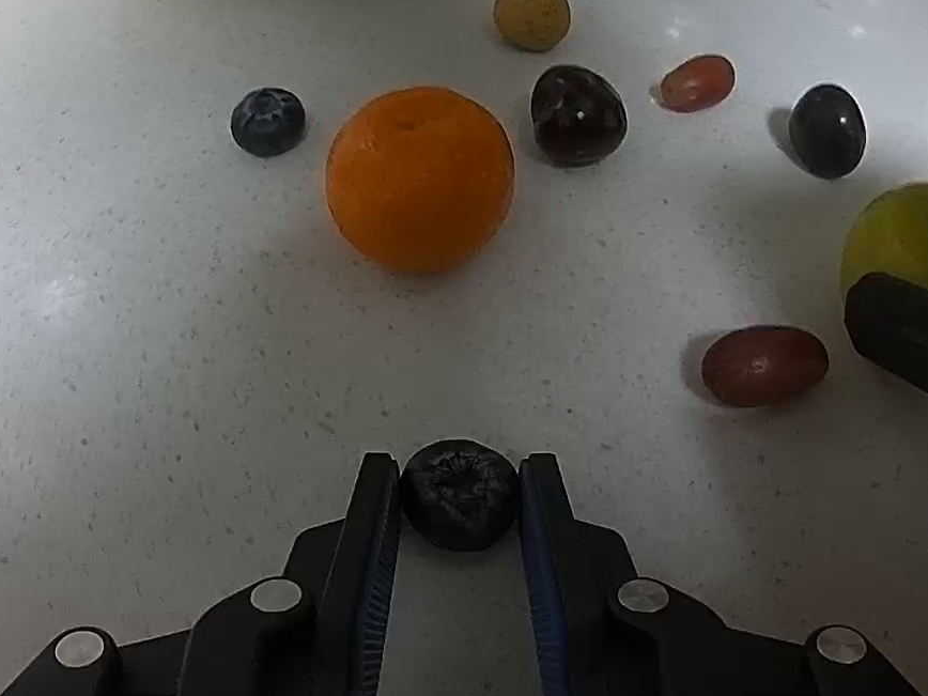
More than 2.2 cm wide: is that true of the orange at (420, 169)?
Yes
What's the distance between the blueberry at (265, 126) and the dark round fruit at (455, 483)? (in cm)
Around 12.4 cm
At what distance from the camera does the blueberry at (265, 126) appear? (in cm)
Around 18.8 cm
